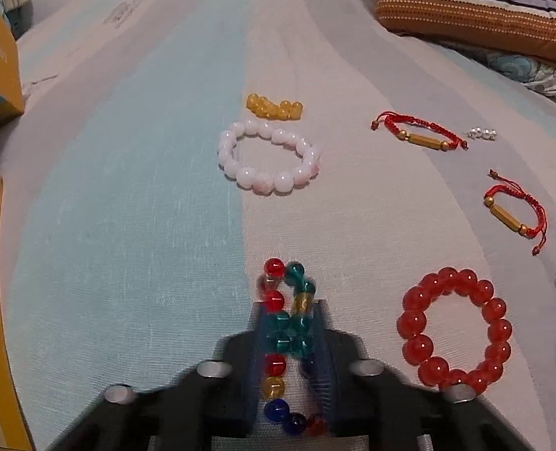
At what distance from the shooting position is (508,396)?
10.7cm

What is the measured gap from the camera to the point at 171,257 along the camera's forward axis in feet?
0.492

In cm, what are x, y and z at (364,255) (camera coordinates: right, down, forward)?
(4.6, 1.6, 15.7)

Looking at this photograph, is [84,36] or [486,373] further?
[84,36]

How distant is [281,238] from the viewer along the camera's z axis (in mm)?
161

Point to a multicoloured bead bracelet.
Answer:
(289, 341)

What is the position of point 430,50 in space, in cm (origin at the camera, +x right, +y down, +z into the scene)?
(34.4, -40.9, 55.2)

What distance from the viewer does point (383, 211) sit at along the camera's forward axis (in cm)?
17.9

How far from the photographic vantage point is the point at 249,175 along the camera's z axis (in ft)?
0.594

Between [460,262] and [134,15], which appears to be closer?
[460,262]

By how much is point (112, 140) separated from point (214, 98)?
105 millimetres

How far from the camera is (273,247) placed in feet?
0.515

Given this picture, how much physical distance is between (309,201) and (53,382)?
0.173 m

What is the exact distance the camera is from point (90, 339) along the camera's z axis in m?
0.119

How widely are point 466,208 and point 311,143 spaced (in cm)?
12.4

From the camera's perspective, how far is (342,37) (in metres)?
0.505

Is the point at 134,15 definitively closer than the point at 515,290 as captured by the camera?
No

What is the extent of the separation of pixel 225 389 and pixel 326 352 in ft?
0.105
